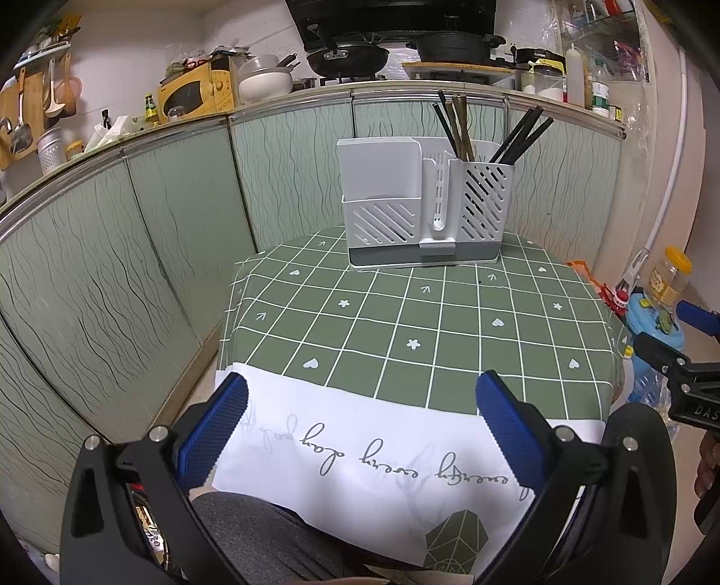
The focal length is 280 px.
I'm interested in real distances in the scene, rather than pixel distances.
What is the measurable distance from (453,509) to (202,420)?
186 millimetres

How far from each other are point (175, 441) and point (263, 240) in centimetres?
106.0

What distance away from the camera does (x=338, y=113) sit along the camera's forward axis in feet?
2.23

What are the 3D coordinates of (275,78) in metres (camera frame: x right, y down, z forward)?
(-0.272, -0.705, 0.642)

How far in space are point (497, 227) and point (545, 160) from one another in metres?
0.52

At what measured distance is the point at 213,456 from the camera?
2.88 inches

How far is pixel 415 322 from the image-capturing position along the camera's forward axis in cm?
31.3

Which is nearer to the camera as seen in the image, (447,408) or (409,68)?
(447,408)

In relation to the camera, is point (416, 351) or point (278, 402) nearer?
point (278, 402)

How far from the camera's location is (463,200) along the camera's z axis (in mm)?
335

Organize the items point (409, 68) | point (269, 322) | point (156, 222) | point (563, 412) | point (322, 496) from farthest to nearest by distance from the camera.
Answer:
point (409, 68) → point (156, 222) → point (269, 322) → point (563, 412) → point (322, 496)

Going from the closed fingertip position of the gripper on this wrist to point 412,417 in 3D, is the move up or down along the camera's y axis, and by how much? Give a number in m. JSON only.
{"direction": "down", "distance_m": 0.068}

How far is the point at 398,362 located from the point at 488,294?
0.17 m

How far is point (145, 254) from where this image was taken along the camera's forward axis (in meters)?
0.54

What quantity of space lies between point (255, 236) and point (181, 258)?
1.259 ft

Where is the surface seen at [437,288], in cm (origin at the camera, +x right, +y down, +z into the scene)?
(10.3, -1.5, 36.0)

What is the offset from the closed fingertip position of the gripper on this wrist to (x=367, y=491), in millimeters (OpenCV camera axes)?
(5, 111, 43)

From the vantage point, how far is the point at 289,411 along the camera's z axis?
0.764 ft

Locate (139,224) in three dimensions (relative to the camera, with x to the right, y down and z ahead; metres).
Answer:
(-0.552, -0.187, 0.510)

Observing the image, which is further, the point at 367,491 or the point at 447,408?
the point at 447,408

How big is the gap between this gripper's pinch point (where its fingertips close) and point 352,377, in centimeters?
13.7

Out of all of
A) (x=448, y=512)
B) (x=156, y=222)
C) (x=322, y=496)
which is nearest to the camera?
(x=448, y=512)

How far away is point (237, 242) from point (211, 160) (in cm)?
32.9

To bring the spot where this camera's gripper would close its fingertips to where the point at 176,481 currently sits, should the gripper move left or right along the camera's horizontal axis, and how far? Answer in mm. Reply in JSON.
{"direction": "left", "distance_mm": 47}

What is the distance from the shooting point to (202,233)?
0.75 m

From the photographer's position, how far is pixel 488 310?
0.32m

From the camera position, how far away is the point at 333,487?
17.9cm
